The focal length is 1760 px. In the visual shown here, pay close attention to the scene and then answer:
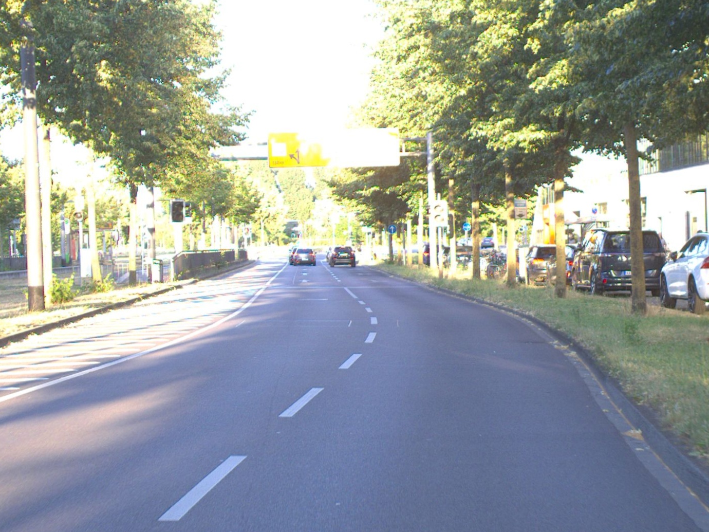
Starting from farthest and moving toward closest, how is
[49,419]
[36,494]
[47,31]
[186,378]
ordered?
[47,31] → [186,378] → [49,419] → [36,494]

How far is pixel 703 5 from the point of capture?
22246mm

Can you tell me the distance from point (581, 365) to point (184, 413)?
740 centimetres

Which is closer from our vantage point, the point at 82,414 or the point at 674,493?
the point at 674,493

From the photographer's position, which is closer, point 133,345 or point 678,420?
point 678,420

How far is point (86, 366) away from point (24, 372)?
3.29 feet

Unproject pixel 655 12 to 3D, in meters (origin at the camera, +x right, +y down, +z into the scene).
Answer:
(3.75, -3.13, 21.93)

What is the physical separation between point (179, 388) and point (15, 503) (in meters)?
7.54

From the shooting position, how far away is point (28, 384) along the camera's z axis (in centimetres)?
1820

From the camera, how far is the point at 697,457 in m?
11.1

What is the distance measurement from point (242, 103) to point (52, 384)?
43842 millimetres

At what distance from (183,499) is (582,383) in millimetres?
8974

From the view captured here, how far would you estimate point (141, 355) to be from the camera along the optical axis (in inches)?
890

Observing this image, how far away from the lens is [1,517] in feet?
31.4

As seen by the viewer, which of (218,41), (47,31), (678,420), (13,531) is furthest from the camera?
(218,41)

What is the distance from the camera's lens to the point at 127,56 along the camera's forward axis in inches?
1668

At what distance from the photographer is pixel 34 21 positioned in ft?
109

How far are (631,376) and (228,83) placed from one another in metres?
44.7

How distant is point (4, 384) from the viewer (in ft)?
60.2

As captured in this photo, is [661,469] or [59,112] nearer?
[661,469]

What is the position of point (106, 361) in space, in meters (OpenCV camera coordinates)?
(-3.02, 1.15, 21.46)

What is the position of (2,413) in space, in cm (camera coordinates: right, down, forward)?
(-306, 127, 1531)

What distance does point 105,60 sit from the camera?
1524 inches
